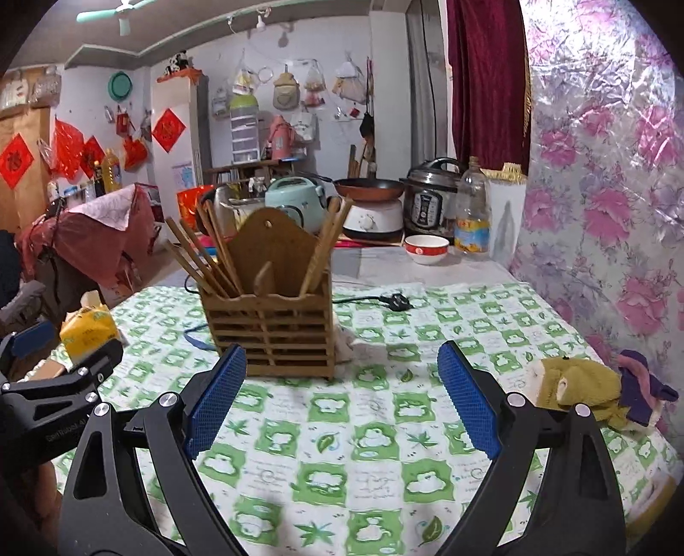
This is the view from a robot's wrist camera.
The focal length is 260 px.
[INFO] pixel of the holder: (269, 329)
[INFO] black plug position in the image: (396, 302)
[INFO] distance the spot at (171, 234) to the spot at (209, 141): 41.0 inches
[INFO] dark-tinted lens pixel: dark-tinted lens not found
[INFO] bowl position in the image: (426, 248)
